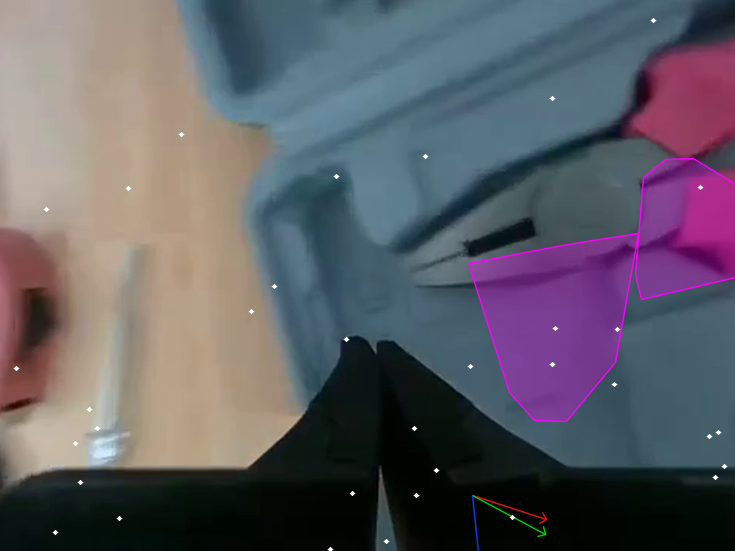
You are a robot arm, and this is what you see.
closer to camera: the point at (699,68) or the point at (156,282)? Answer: point at (699,68)
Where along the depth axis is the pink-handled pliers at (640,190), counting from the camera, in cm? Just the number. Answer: 10.0
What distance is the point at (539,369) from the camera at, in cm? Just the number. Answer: 11.6
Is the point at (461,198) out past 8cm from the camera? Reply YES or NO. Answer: YES
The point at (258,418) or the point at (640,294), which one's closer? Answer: point at (640,294)
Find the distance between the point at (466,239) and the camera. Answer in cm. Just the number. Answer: 11.3
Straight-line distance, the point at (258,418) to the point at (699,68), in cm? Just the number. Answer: 13.8
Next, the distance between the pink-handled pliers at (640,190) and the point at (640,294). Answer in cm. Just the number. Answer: 2.2
